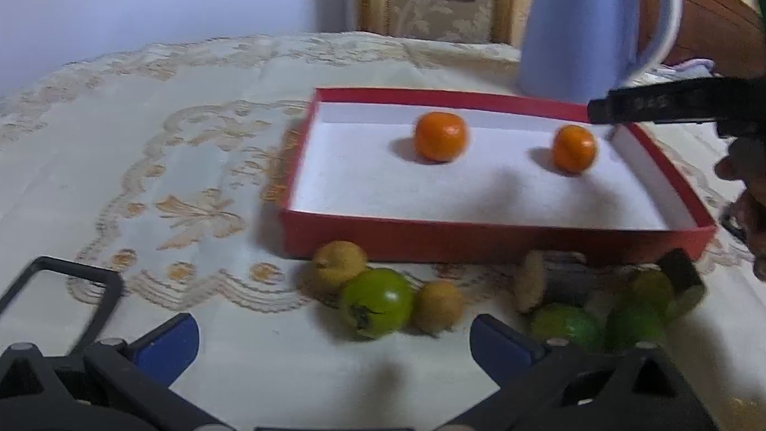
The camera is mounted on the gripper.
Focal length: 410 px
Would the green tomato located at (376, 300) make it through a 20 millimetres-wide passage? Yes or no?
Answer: No.
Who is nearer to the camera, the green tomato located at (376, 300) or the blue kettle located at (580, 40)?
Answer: The green tomato.
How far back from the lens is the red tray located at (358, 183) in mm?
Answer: 304 millimetres.
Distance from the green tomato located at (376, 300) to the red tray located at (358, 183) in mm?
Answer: 134 millimetres.
